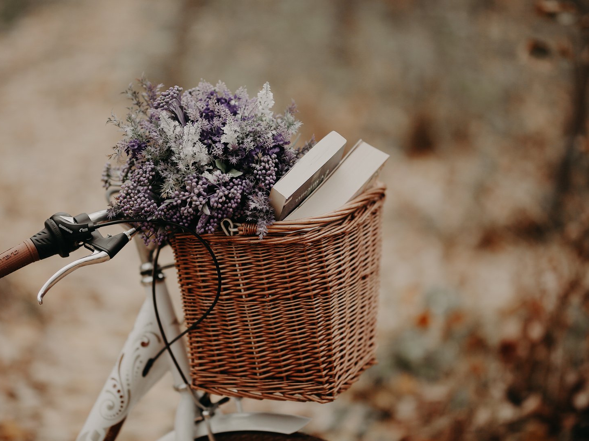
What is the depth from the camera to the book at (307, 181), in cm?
298.2
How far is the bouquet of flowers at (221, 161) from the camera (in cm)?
297.6
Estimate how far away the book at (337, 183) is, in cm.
305.6
